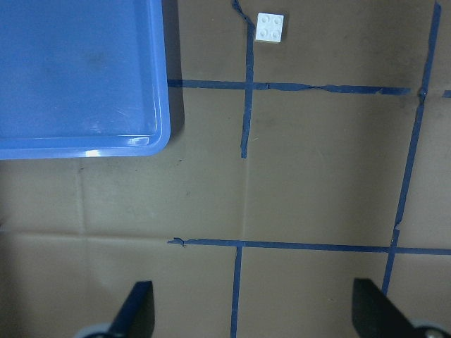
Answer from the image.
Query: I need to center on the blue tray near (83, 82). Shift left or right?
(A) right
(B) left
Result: B
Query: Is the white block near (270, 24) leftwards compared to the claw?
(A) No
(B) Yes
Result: A
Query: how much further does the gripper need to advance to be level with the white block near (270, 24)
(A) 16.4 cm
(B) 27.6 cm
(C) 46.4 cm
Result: B
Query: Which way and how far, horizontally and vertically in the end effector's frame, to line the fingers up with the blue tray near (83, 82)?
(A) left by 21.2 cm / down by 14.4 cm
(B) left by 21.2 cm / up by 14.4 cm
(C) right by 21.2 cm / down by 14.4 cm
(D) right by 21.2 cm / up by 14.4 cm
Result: B
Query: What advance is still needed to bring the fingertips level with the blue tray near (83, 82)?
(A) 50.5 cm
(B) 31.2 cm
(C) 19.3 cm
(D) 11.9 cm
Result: B
